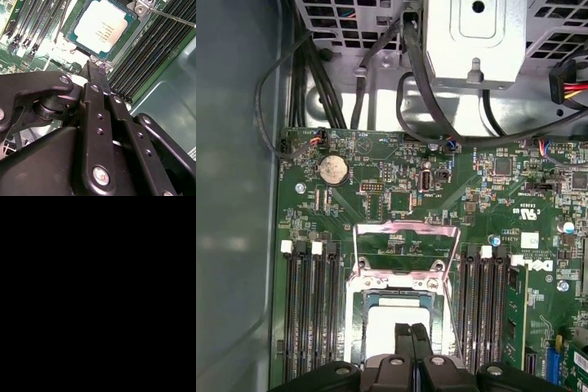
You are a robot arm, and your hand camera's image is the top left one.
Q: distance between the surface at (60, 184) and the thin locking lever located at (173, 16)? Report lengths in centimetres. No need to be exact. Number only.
15
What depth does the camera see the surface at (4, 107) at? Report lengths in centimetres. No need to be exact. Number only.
7
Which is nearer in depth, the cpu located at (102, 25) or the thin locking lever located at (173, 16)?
thin locking lever
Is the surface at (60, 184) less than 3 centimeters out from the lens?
no
